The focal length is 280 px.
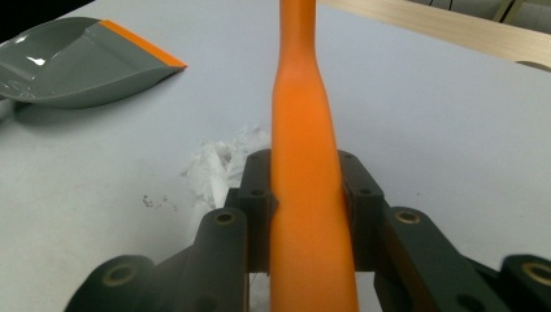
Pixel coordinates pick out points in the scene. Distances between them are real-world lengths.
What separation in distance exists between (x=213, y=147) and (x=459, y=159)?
0.611 feet

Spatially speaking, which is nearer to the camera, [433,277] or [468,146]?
[433,277]

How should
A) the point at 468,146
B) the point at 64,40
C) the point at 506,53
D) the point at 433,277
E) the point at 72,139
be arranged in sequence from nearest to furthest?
1. the point at 433,277
2. the point at 468,146
3. the point at 72,139
4. the point at 506,53
5. the point at 64,40

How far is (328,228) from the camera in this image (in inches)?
2.91

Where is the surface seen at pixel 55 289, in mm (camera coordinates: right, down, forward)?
(-138, 84, 176)

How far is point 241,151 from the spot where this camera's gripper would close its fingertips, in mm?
119

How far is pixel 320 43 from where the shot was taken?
1.009ft

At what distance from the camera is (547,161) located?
0.198 metres

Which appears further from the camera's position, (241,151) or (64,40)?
(64,40)

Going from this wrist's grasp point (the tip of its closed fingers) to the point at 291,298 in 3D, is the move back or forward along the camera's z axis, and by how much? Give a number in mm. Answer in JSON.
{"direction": "back", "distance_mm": 46}

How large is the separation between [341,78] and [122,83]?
207 millimetres

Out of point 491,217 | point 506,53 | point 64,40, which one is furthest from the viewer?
point 64,40

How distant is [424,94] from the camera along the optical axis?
24.8cm

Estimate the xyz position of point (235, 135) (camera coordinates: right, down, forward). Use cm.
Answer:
(-3.3, -1.6, 23.8)

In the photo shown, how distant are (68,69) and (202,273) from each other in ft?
1.206

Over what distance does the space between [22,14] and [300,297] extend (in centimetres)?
68.7

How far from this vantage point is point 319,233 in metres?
0.073

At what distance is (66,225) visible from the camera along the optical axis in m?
0.202

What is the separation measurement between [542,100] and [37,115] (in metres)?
0.460

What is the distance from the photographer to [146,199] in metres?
0.209

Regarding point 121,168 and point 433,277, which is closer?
point 433,277

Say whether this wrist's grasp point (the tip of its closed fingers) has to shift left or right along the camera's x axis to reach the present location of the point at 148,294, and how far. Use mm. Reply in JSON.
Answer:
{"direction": "left", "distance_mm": 33}

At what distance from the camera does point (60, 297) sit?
0.173 meters

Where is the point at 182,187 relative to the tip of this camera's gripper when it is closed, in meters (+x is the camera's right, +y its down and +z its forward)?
(-0.078, 0.018, 0.100)

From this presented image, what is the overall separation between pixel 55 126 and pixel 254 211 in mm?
281

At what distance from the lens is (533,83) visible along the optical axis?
0.798 feet

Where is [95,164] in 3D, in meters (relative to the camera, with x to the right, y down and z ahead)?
(-0.150, 0.007, 0.234)
